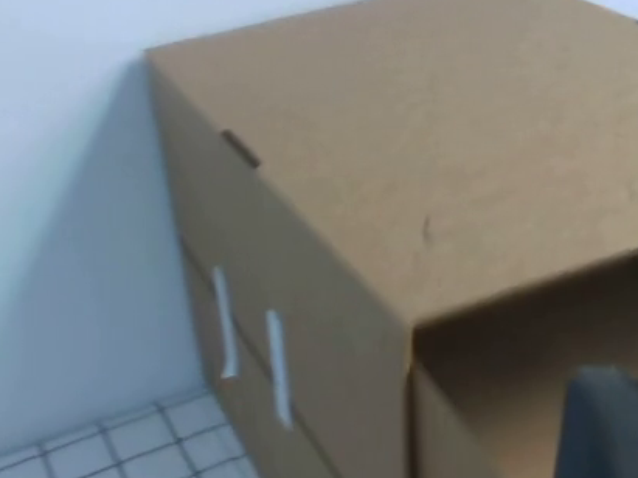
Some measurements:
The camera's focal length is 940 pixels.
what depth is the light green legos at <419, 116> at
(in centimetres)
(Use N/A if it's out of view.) N/A
For my depth test, please say which of the point at <342, 132> and the point at <179, 169> is the farther object. point at <179, 169>
